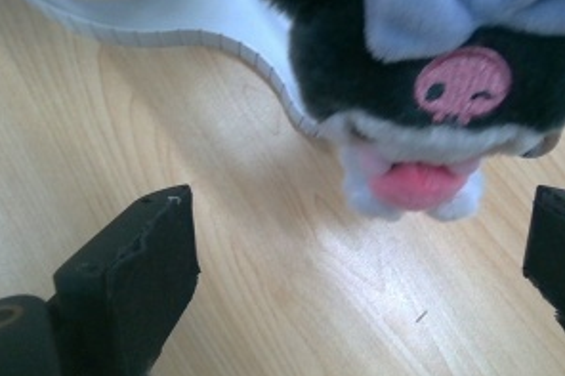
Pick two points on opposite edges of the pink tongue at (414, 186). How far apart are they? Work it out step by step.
Actual size ≈ 2.8 cm
Opposite edges: (371, 186), (462, 186)
Size in the image = 462 - 371 = 91 px
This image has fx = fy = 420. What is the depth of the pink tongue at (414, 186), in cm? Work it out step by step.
Distance = focal length × actual size / size in the image = 420 × 2.8 / 91 = 12.9 cm
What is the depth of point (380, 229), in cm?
22.3
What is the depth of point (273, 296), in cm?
20.7
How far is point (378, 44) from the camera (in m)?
0.079
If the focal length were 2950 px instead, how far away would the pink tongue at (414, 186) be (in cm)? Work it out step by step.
Distance = focal length × actual size / size in the image = 2950 × 2.8 / 91 = 90.8 cm
